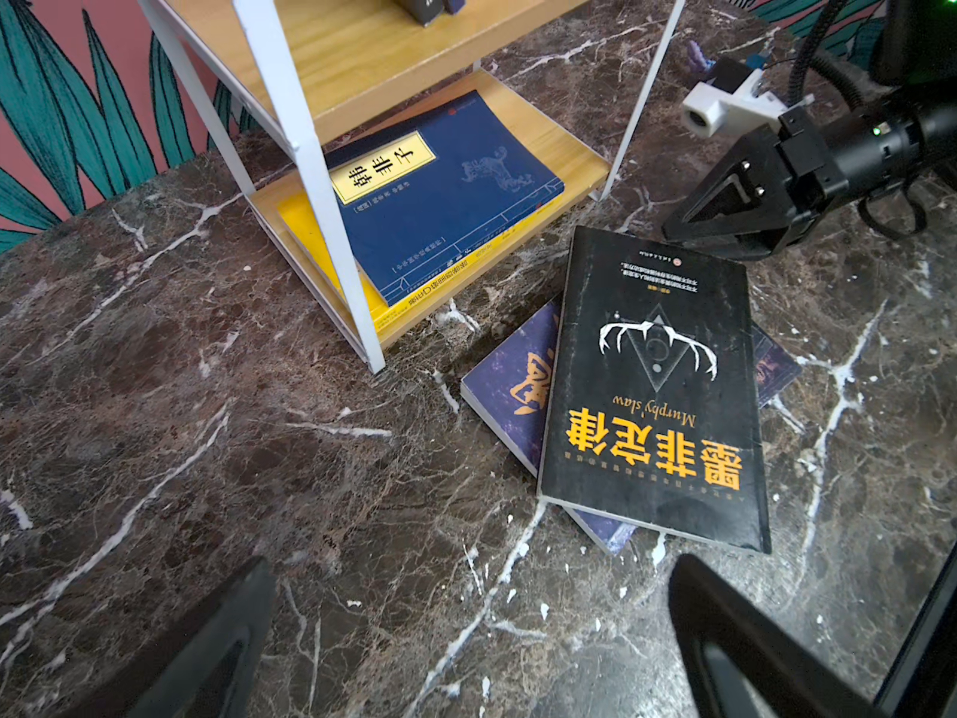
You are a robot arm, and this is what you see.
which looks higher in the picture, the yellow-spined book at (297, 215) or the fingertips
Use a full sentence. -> The yellow-spined book at (297, 215) is higher in the picture.
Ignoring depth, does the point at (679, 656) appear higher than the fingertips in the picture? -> No.
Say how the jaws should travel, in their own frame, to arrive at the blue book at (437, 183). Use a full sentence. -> Shift 2.7 cm to the left, 5.1 cm up and 30.4 cm forward.
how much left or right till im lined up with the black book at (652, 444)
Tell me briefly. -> Roughly 12.5 cm to the right.
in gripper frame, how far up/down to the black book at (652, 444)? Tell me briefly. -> The gripper should go 9.0 cm down.
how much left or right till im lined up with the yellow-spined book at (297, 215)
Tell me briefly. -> Roughly 14.4 cm to the left.
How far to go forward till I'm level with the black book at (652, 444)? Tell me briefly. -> Roughly 15.4 cm ahead of the tips.
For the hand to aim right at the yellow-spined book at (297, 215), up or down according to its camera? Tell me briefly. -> Move the hand up.
